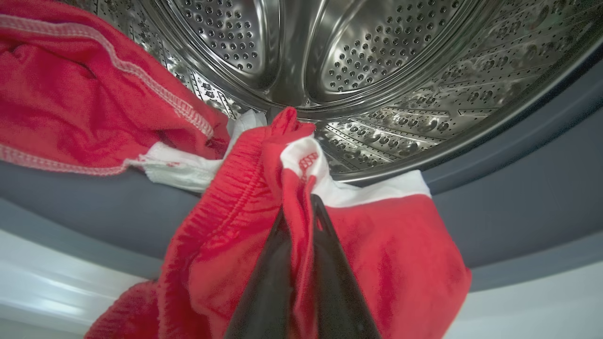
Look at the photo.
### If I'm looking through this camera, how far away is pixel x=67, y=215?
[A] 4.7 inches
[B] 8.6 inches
A

